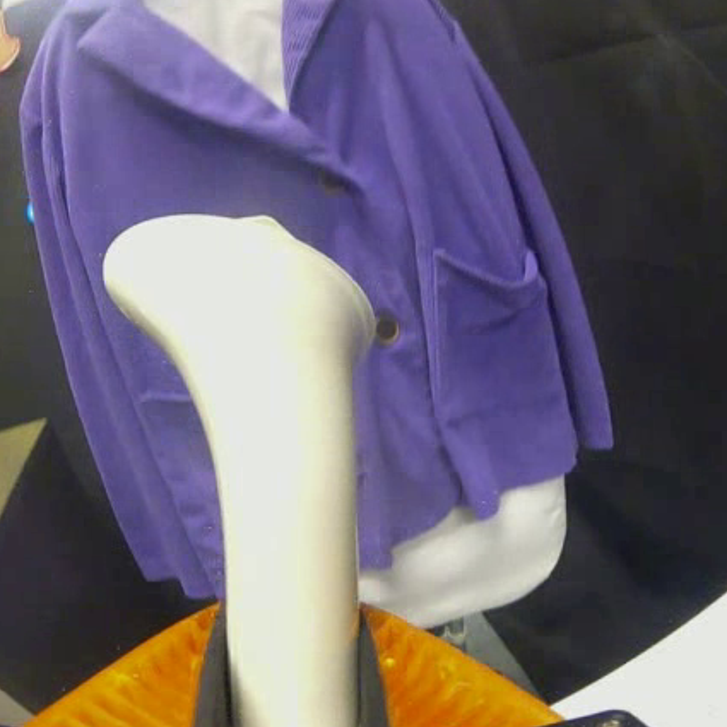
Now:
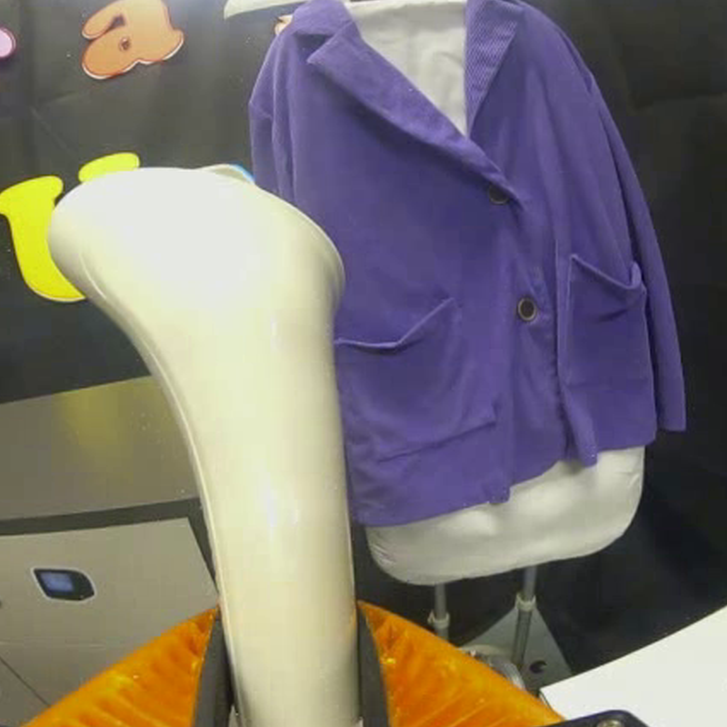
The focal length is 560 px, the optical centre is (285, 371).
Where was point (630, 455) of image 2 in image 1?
[546, 489]
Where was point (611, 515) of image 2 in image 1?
[529, 561]
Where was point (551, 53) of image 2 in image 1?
[399, 0]
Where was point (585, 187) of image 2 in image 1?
[452, 160]
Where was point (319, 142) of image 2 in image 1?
[97, 143]
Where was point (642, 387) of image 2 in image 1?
[553, 403]
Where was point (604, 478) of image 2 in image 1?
[515, 520]
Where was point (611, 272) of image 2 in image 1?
[493, 268]
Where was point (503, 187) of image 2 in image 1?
[337, 170]
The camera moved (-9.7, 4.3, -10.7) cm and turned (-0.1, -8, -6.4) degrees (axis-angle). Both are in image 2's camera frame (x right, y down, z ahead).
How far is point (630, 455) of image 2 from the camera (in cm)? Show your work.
Match in image 1: (546, 489)
Lens distortion: too large to triangulate
Estimated depth ≈ 51.0 cm
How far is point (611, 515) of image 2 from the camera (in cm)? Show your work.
Match in image 1: (529, 561)
Lens distortion: too large to triangulate
Estimated depth ≈ 52.3 cm
